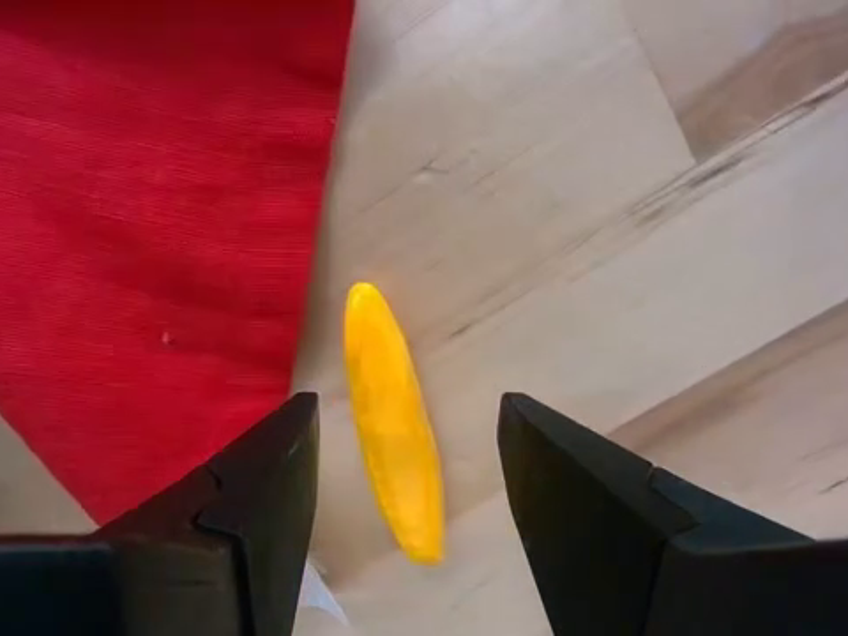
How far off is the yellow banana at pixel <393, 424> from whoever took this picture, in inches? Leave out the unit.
4.8
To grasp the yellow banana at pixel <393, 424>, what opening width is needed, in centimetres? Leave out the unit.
1.5
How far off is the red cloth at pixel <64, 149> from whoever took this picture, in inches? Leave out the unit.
4.1
